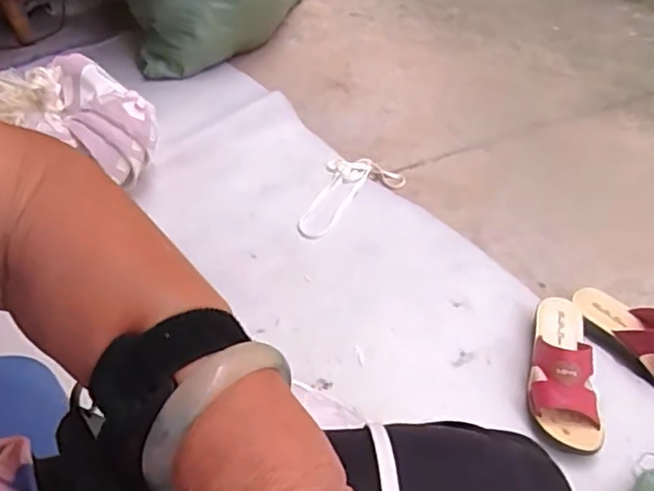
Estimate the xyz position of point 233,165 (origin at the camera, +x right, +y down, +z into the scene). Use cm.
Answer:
(-19.3, -16.6, 124.6)

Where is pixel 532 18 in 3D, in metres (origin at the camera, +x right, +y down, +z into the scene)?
(0.539, -0.595, 1.573)

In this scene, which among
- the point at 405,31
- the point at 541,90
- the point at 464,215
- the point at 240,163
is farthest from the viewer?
the point at 405,31

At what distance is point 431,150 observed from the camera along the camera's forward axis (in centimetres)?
122.7

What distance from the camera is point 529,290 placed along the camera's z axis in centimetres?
95.9

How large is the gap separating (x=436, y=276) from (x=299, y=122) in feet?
1.578

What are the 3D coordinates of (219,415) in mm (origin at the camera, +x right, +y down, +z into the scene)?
(-36, 57, 205)

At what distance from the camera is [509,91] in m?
1.431

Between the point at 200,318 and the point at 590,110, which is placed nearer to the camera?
the point at 200,318

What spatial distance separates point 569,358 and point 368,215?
43.8 cm

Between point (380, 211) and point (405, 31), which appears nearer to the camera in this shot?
point (380, 211)

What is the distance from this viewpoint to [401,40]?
154.4cm

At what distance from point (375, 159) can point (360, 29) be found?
61.1 centimetres

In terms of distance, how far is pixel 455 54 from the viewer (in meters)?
1.511

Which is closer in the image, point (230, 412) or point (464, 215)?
point (230, 412)

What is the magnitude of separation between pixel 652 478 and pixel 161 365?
0.732m

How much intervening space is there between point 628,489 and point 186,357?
0.698 m

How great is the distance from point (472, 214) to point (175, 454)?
0.944 meters

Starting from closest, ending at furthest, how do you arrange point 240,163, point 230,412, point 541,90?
point 230,412 → point 240,163 → point 541,90

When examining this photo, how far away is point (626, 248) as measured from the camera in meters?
1.042

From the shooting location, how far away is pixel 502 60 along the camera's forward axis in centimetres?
150.3

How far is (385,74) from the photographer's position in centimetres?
140.9

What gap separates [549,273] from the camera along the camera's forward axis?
979 mm
